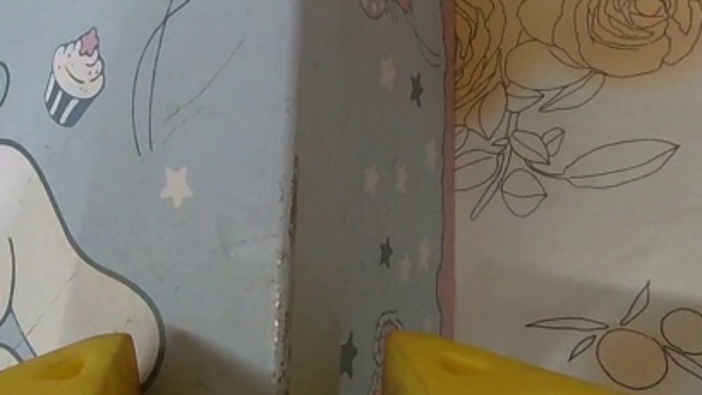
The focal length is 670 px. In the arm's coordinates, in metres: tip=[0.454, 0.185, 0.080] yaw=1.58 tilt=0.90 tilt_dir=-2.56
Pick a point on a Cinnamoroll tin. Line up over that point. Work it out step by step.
Cinnamoroll tin: at (43, 95)
Going straight down, the gripper lands at: (262, 366)
Offset right in the image: about -0.033 m
Offset up in the image: about 0.042 m
Image right, in the arm's axes = (cos(yaw), sin(yaw)) = (cos(1.58), sin(1.58)) = (-0.009, 1.000)
Image up, in the arm's axes = (-sin(yaw), cos(yaw)) = (-1.000, -0.009)
Move = offset right * image right + offset up * image up = -0.033 * (-0.009, 1.000) + 0.042 * (-1.000, -0.009) = (-0.042, -0.033) m
Goal = tip + move = (0.454, 0.185) + (-0.042, -0.033) = (0.412, 0.152) m
Length of the move = sqrt((-0.042)^2 + (-0.033)^2) = 0.053 m
Lined up before the move (within 0.02 m)? 0.053 >= 0.02, so no
